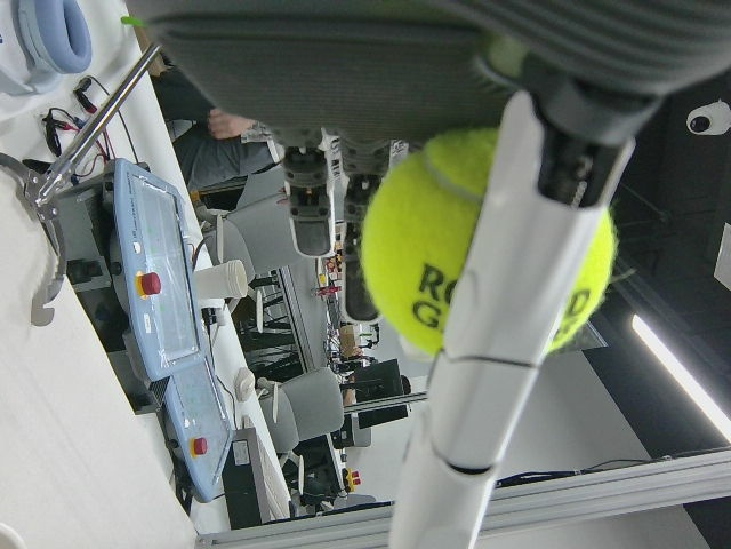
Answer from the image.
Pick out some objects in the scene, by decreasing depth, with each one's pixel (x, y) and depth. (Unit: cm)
- white paper cup: [227, 279], 107.6 cm
- blue headphones: [54, 34], 56.3 cm
- metal clamp: [39, 190], 50.9 cm

